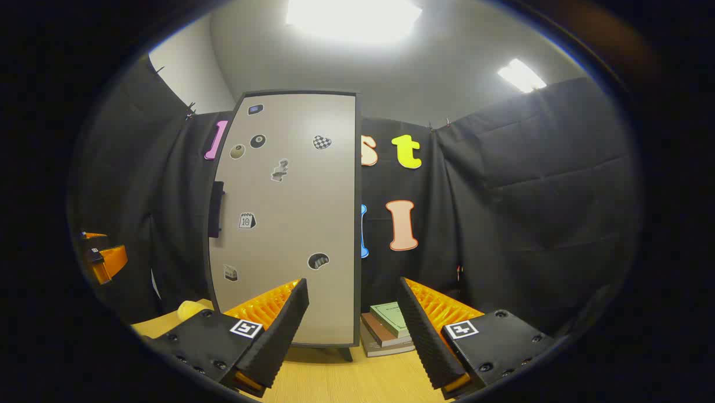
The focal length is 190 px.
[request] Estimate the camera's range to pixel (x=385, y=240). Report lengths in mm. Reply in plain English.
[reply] Pixel (x=385, y=240) sits about 978 millimeters away.
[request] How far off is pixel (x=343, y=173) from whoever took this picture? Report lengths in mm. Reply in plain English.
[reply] Roughly 418 millimeters from the viewpoint.
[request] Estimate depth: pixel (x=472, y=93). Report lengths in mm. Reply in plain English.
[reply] 1522 millimeters from the camera.
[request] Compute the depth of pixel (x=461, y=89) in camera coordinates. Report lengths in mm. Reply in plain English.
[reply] It's about 1530 millimeters away.
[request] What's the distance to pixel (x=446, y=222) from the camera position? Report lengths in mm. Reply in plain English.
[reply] It's roughly 882 millimeters from the lens.
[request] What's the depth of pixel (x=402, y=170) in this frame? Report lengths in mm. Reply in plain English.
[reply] Maybe 1105 millimeters.
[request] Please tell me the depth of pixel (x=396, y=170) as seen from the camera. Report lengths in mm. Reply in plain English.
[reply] Close to 1099 millimeters.
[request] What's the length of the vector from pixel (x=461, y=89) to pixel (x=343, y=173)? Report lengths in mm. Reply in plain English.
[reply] Approximately 2165 millimeters.
